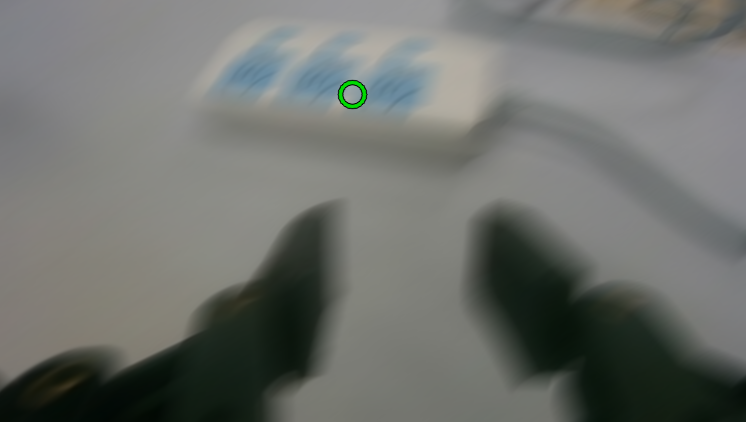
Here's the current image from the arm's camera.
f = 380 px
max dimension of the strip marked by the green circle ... 164 mm
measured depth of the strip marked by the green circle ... 207 mm
